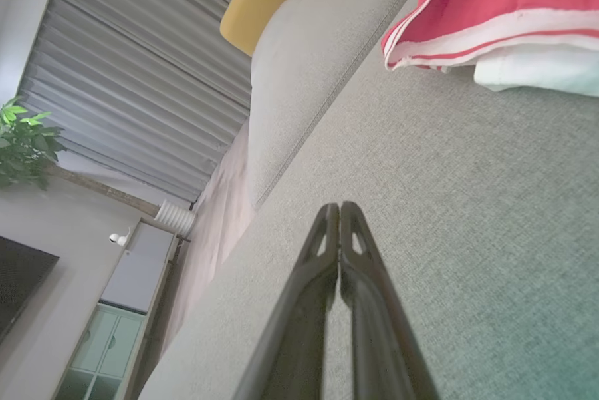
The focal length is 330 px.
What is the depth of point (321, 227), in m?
0.093
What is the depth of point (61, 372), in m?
1.825
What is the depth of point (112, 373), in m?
1.886
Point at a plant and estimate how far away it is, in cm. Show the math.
Location: (12, 146)
Edges: (5, 104), (17, 183)
Size in the image = sqrt((17 - 5)^2 + (183 - 104)^2) = 80 px
Real size ≈ 66.3 cm
Depth = focal length * real size / size in the image = 330 * 66.3 / 80 = 273.5 cm
